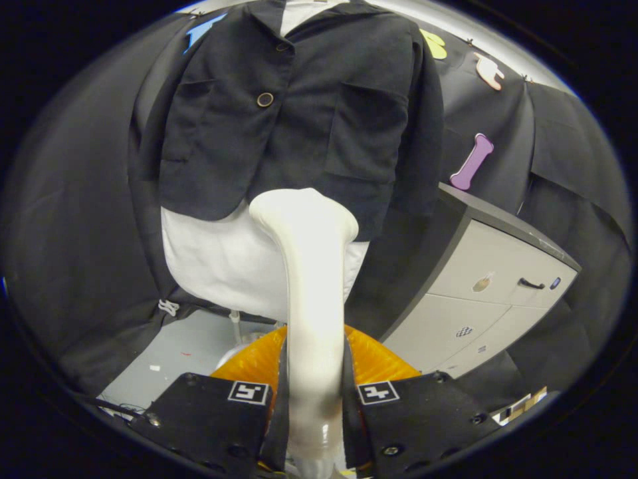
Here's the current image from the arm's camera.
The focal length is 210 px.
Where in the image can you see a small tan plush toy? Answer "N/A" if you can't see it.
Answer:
N/A
What's the depth to the brown button at pixel (265, 100)? (in mm) A rough figure will do. Write numbers in words. Answer "N/A" if you can't see it.
Answer:
two hundred thirteen millimetres
Check whether the camera can see a white shirt. Answer yes or no.
Answer:
yes
Locate a dark jacket with one point. Answer "N/A" if you can't see it.
Answer:
(299, 120)
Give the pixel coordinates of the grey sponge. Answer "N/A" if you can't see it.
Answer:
N/A
